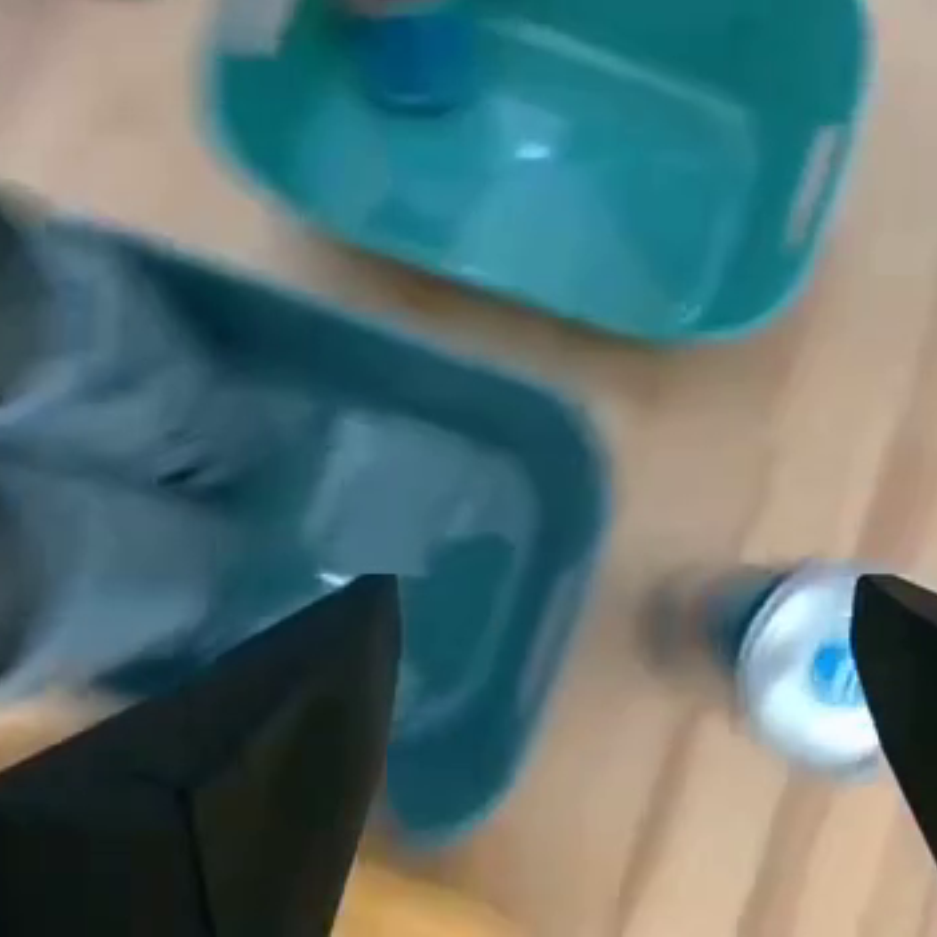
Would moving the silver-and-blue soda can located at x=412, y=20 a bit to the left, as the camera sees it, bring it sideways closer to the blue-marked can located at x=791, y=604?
no

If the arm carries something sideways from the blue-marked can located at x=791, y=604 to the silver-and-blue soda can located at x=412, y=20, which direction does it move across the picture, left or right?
left

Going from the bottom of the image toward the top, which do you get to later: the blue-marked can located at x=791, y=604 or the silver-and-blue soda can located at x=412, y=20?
the silver-and-blue soda can

